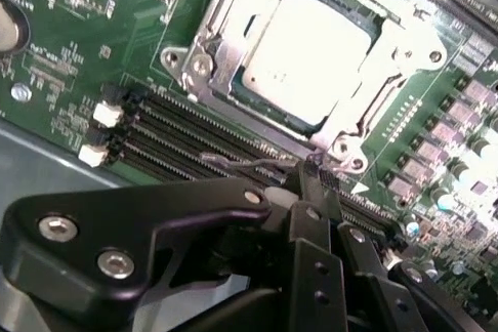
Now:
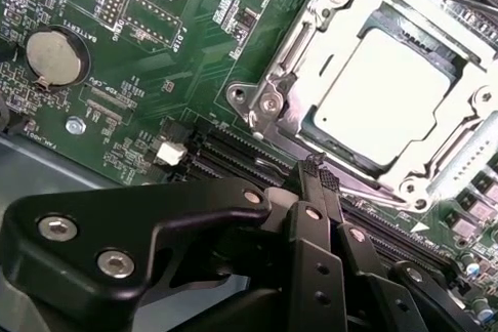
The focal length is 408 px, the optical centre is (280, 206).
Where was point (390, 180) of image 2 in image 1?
[323, 140]
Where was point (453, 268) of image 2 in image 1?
[394, 228]
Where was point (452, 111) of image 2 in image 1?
[376, 69]
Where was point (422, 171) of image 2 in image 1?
[355, 130]
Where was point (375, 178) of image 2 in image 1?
[308, 138]
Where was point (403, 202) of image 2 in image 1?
[340, 162]
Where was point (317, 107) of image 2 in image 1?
[244, 67]
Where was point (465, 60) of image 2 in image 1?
[384, 18]
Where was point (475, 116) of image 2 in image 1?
[400, 74]
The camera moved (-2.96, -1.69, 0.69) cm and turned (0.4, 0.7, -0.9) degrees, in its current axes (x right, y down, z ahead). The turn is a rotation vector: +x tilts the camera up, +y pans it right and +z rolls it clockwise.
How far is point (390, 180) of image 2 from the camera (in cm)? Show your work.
Same point in image 1: (323, 140)
Lens distortion: small
With the camera's turn undone = (323, 140) rotated by (-0.4, -0.7, 0.9) degrees = (319, 144)
Shift in x = 319 − 390 = -71 px
Pixels from centre = 319 − 280 = 39 px
Depth = (focal length × move right − pixels from centre × move ahead) ÷ shift = (408 × (-2.96) − 39 × 0.69) ÷ (-71) = (-1207.68 − 26.91) ÷ (-71) = -1234.59 ÷ (-71) = 17.4 cm
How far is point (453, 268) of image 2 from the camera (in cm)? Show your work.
Same point in image 1: (394, 228)
Lens distortion: small
With the camera's turn undone = (394, 228) rotated by (-0.4, -0.7, 0.9) degrees = (388, 233)
Shift in x = 388 − 453 = -65 px
Pixels from centre = 388 − 280 = 108 px
Depth = (focal length × move right − pixels from centre × move ahead) ÷ shift = (408 × (-2.96) − 108 × 0.69) ÷ (-65) = (-1207.68 − 74.52) ÷ (-65) = -1282.2 ÷ (-65) = 19.7 cm
